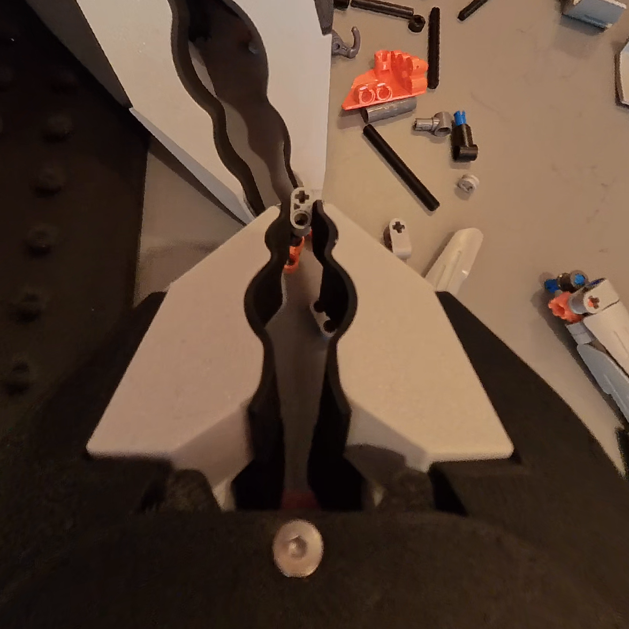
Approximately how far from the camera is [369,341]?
8.5 cm

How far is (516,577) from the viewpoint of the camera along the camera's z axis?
0.174ft

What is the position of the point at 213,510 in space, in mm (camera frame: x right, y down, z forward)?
(-13, 25, 61)

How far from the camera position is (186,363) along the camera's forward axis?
0.079m

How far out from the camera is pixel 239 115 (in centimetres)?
17.7

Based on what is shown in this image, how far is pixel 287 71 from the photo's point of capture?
0.406 feet

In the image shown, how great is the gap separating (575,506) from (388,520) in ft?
0.087

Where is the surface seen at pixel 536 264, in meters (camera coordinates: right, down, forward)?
(0.091, -0.022, 0.180)

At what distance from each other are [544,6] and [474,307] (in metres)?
0.170

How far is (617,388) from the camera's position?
0.163 metres

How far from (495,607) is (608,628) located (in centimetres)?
1.1

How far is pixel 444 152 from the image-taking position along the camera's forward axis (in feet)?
0.606

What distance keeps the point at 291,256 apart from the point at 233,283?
2.73 inches

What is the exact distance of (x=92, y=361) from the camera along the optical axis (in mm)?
78

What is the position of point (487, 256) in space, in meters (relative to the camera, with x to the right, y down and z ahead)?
(0.071, -0.025, 0.178)

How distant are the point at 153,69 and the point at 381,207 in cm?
10.0

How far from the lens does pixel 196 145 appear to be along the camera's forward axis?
136 mm
